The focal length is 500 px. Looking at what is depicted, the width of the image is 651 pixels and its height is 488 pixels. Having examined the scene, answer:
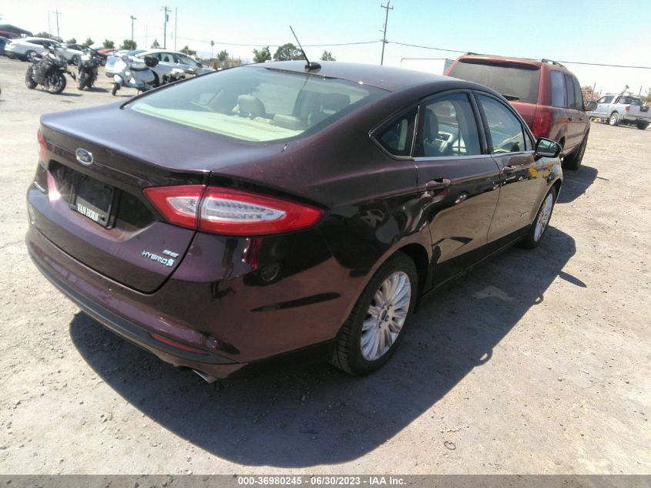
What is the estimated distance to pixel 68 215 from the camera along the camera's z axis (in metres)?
2.46

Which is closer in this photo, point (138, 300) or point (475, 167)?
point (138, 300)

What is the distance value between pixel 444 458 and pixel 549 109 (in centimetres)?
636

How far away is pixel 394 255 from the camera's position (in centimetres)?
276

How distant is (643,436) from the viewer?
2801 millimetres

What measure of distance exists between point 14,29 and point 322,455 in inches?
1861

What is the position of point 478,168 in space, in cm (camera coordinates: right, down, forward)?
(107, -53, 351)

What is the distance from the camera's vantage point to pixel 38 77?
14812 millimetres

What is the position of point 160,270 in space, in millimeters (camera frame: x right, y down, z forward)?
(-675, 107, 2062)

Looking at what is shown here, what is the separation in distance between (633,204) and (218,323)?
8430mm

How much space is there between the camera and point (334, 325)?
2459 mm

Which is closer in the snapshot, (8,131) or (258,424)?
(258,424)

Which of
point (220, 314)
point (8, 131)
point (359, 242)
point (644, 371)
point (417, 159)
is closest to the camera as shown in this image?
point (220, 314)

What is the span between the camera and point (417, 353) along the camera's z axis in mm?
3312

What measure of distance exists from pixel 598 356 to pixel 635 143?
16.8 metres

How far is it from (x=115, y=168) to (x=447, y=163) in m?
1.95

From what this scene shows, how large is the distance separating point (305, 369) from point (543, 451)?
4.37 feet

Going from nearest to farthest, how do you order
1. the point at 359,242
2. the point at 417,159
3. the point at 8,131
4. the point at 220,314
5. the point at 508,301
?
the point at 220,314 < the point at 359,242 < the point at 417,159 < the point at 508,301 < the point at 8,131

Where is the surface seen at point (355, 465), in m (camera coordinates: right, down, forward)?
(0.14, 1.02, 2.32)

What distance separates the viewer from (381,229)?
100 inches

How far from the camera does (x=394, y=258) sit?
9.02 feet

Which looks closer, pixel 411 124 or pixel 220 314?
pixel 220 314

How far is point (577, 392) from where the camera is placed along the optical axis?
10.2ft
